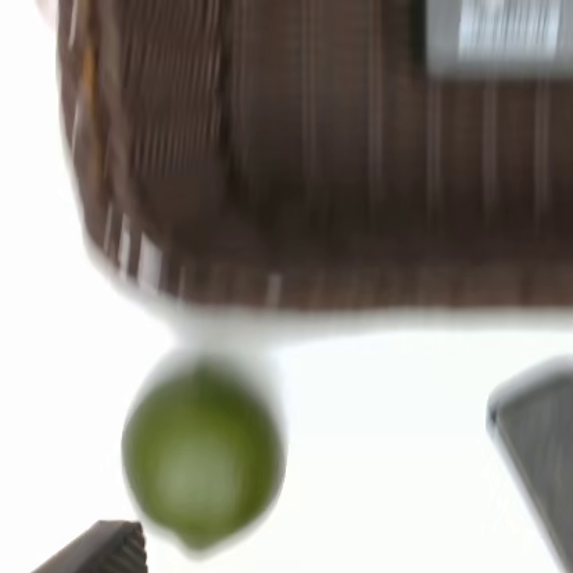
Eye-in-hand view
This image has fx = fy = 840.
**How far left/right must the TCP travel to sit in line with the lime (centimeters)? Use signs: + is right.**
-7.0

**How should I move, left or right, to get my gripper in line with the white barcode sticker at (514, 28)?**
right

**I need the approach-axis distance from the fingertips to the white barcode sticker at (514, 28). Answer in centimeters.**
21.3

